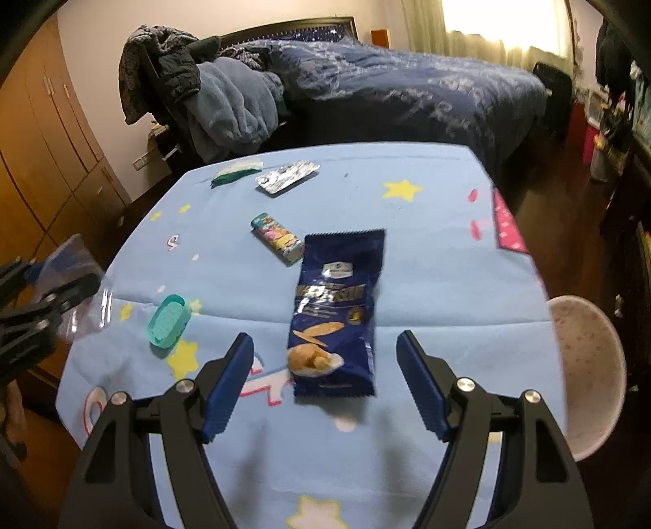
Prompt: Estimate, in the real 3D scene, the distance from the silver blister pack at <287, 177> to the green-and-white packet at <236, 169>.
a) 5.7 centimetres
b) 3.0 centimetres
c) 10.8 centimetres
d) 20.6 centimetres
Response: c

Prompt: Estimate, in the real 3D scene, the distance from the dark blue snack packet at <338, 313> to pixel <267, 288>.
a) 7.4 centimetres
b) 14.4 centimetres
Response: a

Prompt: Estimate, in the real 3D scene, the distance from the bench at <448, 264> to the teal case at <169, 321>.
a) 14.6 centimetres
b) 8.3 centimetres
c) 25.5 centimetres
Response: c

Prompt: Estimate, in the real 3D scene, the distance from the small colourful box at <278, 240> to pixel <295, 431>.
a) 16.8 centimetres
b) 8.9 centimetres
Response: a

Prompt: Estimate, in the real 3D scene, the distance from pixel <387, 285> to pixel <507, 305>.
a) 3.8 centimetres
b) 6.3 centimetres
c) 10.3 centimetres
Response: c

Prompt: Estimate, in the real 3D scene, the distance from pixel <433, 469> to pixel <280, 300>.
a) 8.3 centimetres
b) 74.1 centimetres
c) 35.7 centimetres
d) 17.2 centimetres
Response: d

